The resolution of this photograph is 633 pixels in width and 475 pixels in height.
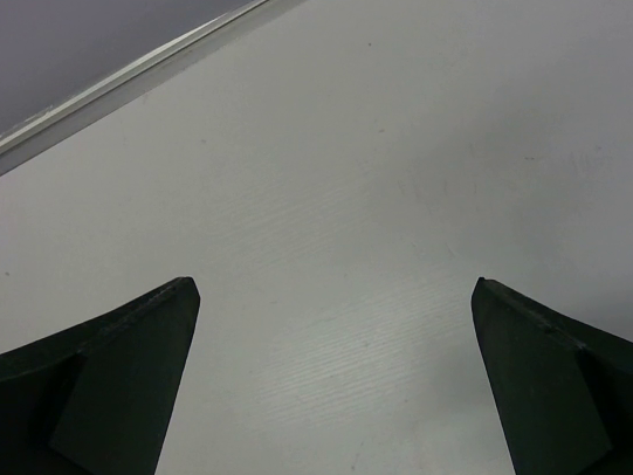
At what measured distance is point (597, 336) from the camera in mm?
90

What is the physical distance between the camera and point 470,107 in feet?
1.189

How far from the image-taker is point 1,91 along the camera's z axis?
503 mm

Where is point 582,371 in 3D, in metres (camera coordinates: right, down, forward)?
(0.046, 0.023, 0.078)

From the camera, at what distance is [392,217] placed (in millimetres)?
368

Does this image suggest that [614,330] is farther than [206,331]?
No

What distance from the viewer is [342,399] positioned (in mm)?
355

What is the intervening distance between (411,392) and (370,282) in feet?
0.284

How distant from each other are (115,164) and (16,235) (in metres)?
0.146

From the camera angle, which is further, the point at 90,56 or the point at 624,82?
the point at 90,56

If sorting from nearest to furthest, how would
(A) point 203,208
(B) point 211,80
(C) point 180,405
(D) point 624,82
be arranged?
(D) point 624,82, (C) point 180,405, (A) point 203,208, (B) point 211,80

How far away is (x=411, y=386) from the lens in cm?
33.8

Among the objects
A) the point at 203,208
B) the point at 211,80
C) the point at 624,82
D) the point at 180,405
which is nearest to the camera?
the point at 624,82

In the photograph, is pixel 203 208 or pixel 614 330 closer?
pixel 614 330

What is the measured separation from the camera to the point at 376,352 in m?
0.352

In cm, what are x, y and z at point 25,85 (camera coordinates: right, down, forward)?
(-31.8, -16.6, 50.4)

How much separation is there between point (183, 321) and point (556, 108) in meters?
0.322

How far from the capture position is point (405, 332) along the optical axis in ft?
1.139

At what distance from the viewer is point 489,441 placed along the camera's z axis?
31.3 cm

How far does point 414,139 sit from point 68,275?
1.217ft

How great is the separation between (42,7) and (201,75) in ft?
0.493

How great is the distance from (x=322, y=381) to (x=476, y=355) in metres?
0.119

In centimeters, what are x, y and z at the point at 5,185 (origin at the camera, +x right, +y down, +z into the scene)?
(-36.3, -6.1, 54.3)
